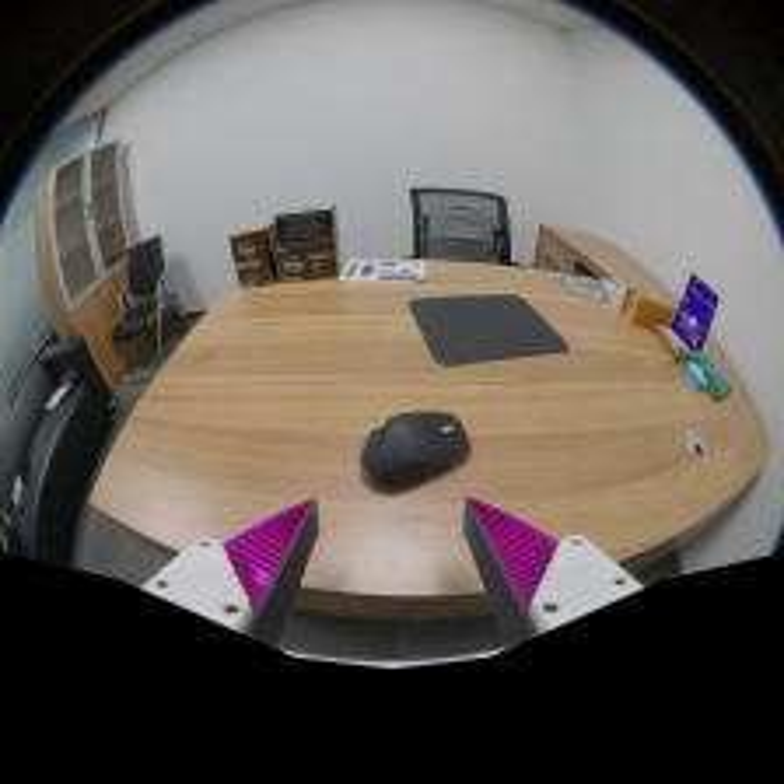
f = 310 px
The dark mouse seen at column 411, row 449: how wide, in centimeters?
7.0 centimeters
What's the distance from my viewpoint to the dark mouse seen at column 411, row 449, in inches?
11.3 inches
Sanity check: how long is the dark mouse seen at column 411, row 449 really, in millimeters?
114 millimeters
